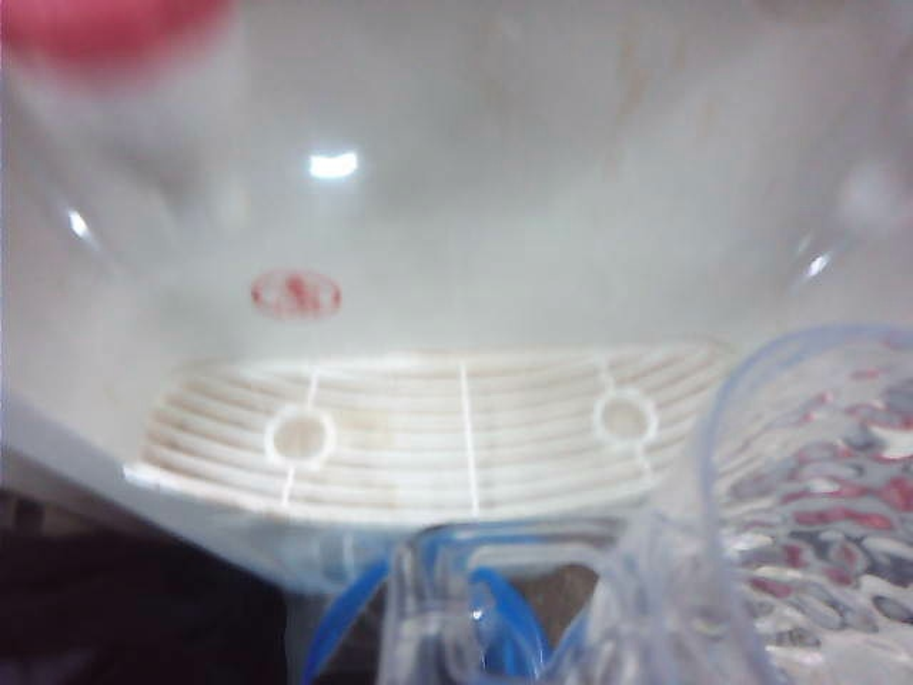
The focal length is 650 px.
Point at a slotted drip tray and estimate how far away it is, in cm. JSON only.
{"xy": [457, 430], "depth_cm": 23.7}
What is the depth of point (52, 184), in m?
0.141
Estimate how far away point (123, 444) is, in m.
0.213
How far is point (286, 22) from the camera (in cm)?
11.2
